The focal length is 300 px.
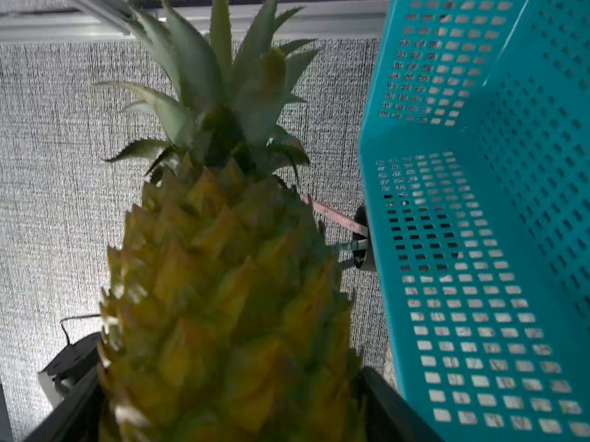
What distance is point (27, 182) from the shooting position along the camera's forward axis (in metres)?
0.55

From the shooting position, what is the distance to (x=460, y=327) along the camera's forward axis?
24.8 centimetres

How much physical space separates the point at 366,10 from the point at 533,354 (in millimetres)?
440

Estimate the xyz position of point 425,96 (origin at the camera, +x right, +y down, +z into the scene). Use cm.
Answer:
(13.1, -12.2, 34.8)

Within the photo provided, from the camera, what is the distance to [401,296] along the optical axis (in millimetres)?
272

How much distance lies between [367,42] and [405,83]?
212mm

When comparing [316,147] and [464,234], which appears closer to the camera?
[464,234]

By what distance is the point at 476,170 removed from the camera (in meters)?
0.33

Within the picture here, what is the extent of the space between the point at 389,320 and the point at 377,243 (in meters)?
0.07

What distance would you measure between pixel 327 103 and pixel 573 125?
348mm

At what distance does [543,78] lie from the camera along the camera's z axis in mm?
262

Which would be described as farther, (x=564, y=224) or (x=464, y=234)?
(x=464, y=234)

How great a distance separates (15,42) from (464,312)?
77.3 centimetres

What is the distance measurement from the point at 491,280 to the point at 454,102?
17.5 centimetres

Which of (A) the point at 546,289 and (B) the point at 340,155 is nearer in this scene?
(A) the point at 546,289

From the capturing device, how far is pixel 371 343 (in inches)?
25.45

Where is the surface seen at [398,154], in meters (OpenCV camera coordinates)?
(0.110, -0.070, 0.369)

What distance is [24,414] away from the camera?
718 mm

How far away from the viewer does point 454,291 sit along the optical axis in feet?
0.87

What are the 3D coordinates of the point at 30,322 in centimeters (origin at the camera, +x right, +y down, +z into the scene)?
(-65.5, 23.8, 64.3)

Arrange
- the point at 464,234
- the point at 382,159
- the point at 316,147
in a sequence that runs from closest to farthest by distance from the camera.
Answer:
the point at 464,234 → the point at 382,159 → the point at 316,147

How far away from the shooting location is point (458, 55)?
313 millimetres

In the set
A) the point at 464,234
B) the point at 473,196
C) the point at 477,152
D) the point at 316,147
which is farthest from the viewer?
the point at 316,147
